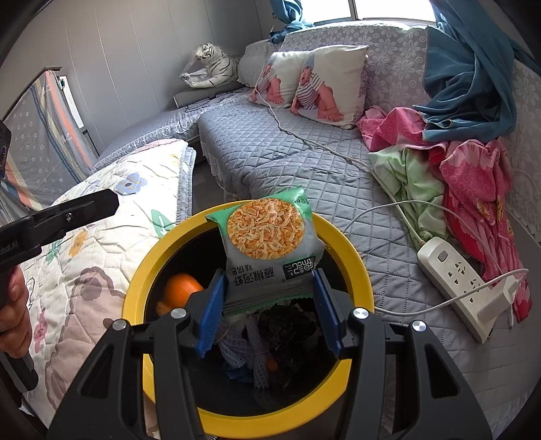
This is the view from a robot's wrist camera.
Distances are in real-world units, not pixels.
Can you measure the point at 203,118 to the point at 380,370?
Best guess: 1292 mm.
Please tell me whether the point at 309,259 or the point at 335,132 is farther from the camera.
The point at 335,132 is the farther one.
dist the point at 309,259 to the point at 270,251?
They're about 23 mm apart.
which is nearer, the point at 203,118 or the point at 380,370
Going with the point at 380,370.
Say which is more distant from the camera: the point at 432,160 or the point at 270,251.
The point at 432,160 is further.
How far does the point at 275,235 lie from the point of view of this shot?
Maybe 120 mm.
